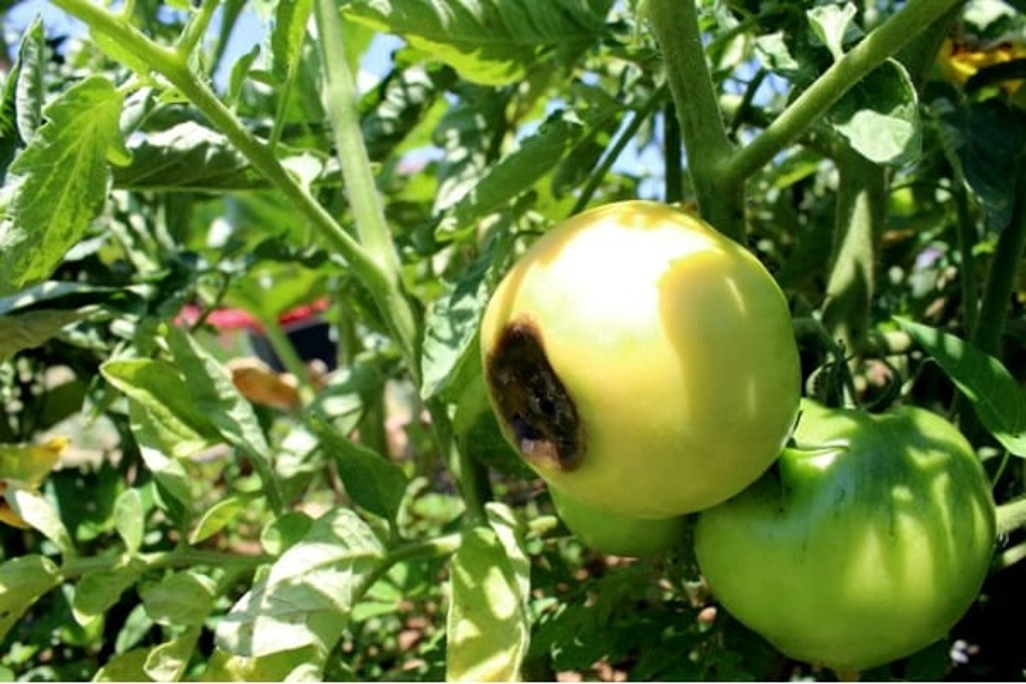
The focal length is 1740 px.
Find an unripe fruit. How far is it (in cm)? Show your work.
Location: (642, 359)
Opposite edges: (518, 260), (768, 465)
Span in pixels = sqrt((768 - 518)^2 + (465 - 260)^2) = 323 px
Physical span: about 7.2 cm
Distance from the camera = focal length * physical span / span in pixels = 1740 * 7.2 / 323 = 38.8 cm
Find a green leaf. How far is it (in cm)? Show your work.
Location: (305, 592)
Opposite edges: (240, 655), (370, 529)
Span in pixels = sqrt((370 - 240)^2 + (655 - 529)^2) = 181 px
Physical span: about 4.6 cm
Distance from the camera = focal length * physical span / span in pixels = 1740 * 4.6 / 181 = 44.2 cm
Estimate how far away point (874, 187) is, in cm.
49.9
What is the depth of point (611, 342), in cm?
38.4
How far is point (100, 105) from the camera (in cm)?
41.1
